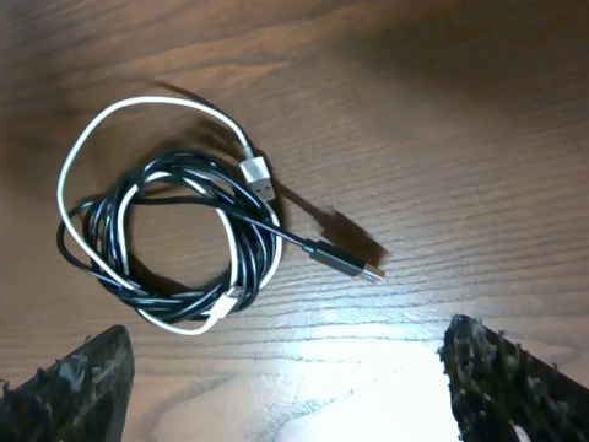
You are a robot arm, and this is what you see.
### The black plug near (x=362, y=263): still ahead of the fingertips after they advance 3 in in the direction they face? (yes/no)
yes

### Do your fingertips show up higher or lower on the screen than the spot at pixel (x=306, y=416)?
In the image, the fingertips appear higher than the spot at pixel (x=306, y=416).

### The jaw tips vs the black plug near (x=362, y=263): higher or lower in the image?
The jaw tips are lower in the image.

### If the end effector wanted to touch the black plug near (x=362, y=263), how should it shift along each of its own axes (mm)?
The gripper should go 44 mm to the right, 39 mm down and 113 mm forward.

